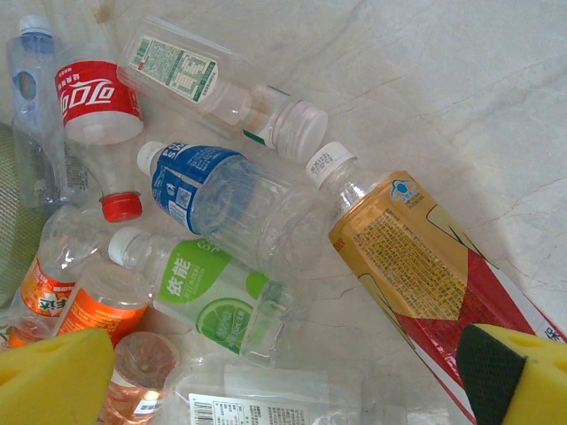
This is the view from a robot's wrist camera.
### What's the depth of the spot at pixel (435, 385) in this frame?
0.235 m from the camera.

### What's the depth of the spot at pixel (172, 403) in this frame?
0.242 m from the camera.

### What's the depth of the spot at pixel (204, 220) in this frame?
0.231 m from the camera.

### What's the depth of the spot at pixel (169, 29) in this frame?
0.254 m from the camera.

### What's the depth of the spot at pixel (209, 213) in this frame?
0.227 m from the camera.

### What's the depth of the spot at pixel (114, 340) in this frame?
0.271 m from the camera.

